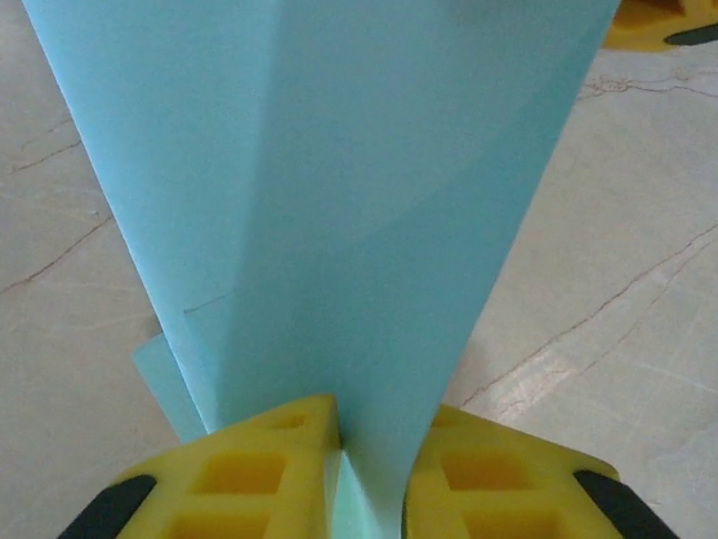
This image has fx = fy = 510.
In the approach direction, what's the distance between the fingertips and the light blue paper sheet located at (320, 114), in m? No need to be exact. About 0.03 metres along the axis.
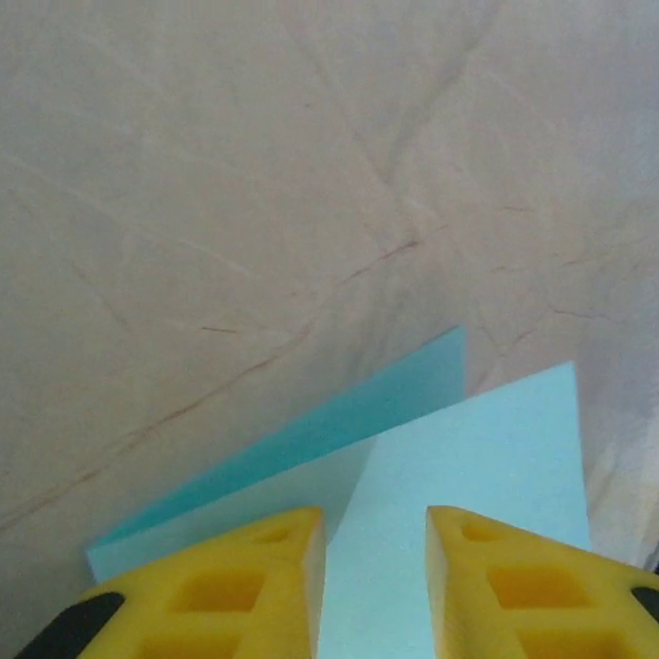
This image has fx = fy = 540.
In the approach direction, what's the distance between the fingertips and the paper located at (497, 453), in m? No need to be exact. About 0.05 metres along the axis.
